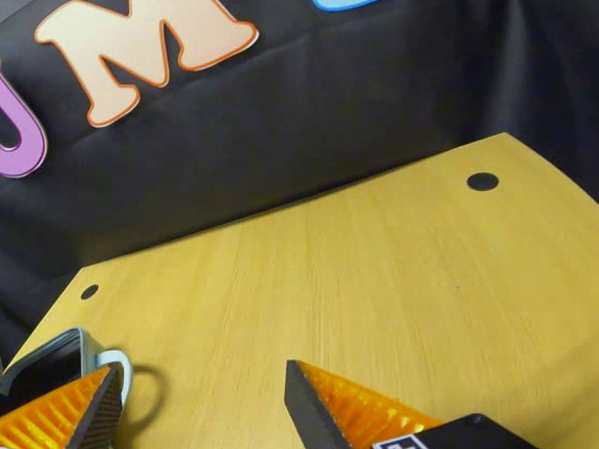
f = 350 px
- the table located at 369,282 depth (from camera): 18.1 inches.
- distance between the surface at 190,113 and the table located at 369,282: 17.0 inches.
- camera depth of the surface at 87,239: 27.1 inches.
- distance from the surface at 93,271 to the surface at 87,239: 4.5 inches.
